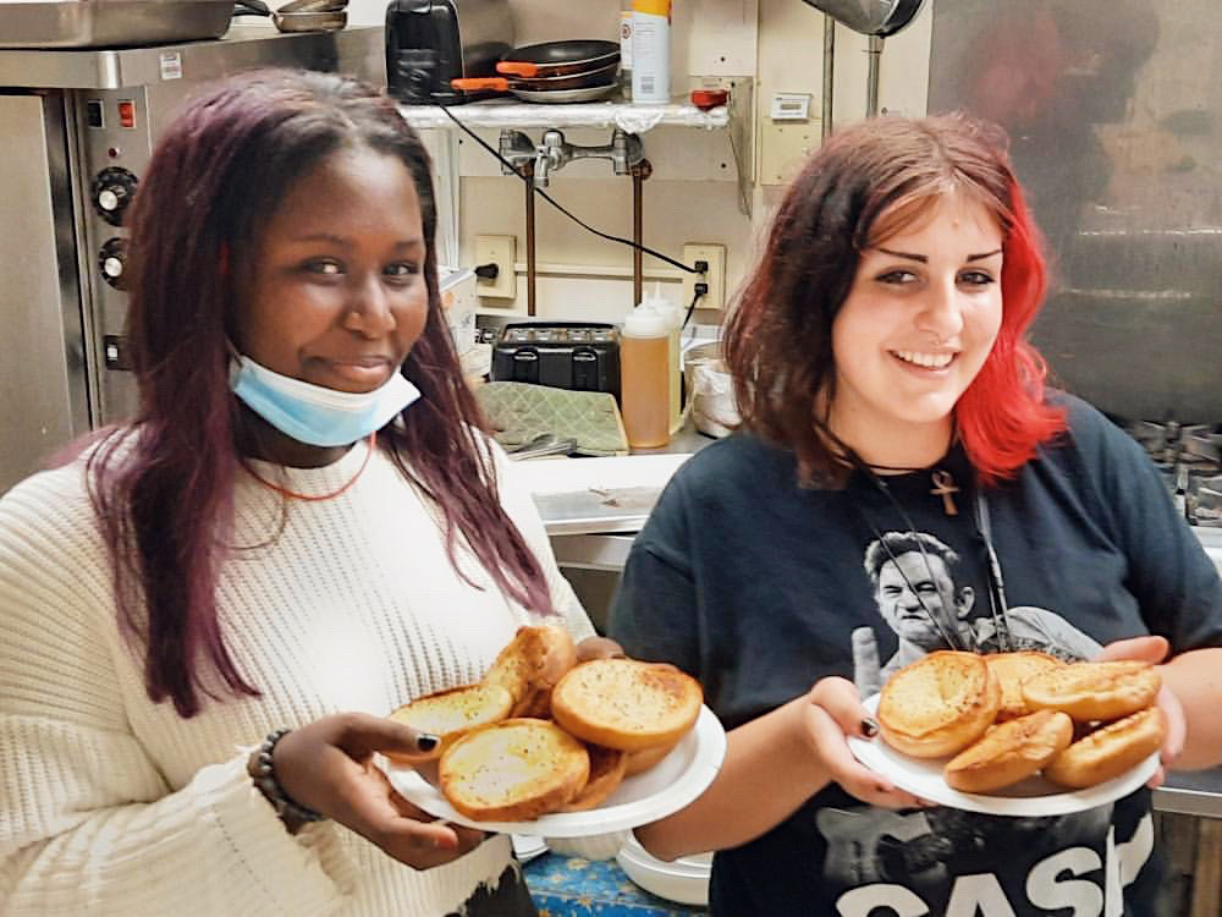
which nearer the metal pipe @ (529, 236) vs the white plate @ (616, 807): The white plate.
the toasted bread roll @ (626, 703) length: 0.12 metres.
the white plate @ (616, 807) ↔ the blue surgical face mask @ (318, 405) distance: 0.39 metres.
longest extent of the white plate @ (616, 807): 0.24 metres.
camera range to the blue surgical face mask @ (318, 405): 1.62 metres.
